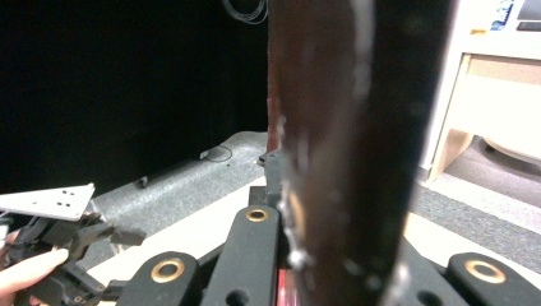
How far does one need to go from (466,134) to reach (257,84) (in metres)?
1.24

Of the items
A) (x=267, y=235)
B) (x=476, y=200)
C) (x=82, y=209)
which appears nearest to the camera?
(x=267, y=235)

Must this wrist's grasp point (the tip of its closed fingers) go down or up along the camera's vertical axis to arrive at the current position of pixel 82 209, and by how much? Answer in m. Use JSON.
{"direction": "down", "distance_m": 0.049}

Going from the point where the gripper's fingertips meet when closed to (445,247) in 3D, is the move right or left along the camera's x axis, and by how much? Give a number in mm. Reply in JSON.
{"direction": "right", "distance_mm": 247}

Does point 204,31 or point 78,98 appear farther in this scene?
point 204,31

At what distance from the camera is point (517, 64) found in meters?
1.06

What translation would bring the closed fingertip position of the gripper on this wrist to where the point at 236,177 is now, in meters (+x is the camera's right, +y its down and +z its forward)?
(-0.199, 0.133, 1.518)

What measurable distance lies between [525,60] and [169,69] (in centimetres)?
144.5

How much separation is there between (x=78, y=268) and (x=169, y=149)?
48.69 inches

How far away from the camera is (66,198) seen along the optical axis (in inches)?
11.02

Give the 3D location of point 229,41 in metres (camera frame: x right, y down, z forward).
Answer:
(-0.202, -0.570, 1.400)

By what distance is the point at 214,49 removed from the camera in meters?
1.37

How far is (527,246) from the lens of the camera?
1.08m

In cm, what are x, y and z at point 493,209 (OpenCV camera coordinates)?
(103.3, 25.8, 126.4)

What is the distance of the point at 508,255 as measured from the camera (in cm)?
105.4

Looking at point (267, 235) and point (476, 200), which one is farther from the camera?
point (476, 200)

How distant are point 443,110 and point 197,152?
128.4 cm

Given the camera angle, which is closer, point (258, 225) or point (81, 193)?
point (258, 225)

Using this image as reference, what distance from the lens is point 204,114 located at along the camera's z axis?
150.7 centimetres

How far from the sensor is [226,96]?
1.54 m

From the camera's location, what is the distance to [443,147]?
4.403 feet

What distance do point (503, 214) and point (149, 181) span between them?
1.80 meters

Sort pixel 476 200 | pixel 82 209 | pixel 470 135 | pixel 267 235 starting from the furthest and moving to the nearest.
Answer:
pixel 470 135 > pixel 476 200 > pixel 82 209 > pixel 267 235

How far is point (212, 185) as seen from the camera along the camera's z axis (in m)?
1.57

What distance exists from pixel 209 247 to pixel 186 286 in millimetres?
390

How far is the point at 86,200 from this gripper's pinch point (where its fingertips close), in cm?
27.1

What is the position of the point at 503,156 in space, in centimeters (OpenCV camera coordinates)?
(139.5, 1.4, 163.3)
